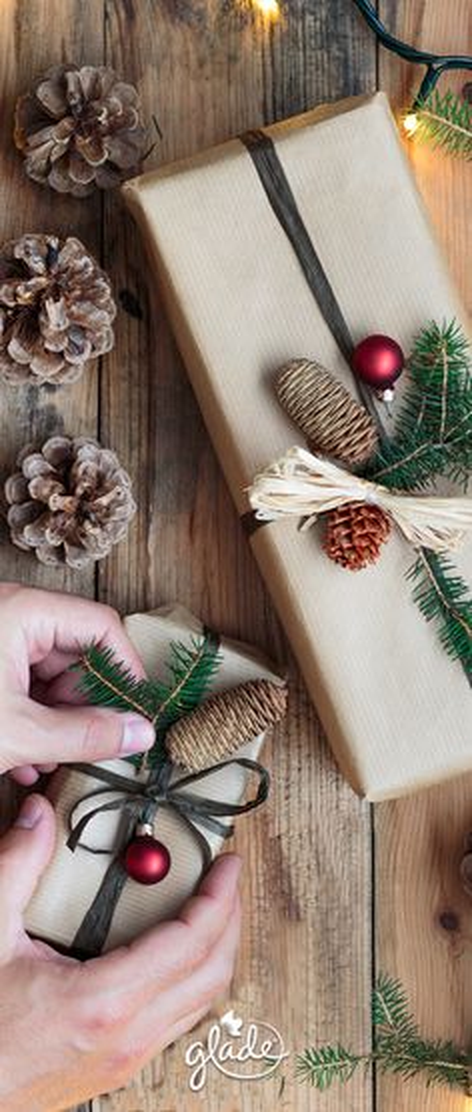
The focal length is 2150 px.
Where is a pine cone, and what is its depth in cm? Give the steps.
Location: (81, 129)
Edge pixels: (25, 95), (137, 167)
Size in pixels = sqrt((137 - 25)**2 + (167 - 95)**2) = 133 px
Physical size ~ 6.5 cm
Distance = focal length * physical size / size in pixels = 2150 * 6.5 / 133 = 105.1 cm
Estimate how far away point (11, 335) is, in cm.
102.8
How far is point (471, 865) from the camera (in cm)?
106.8
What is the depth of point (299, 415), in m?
0.996
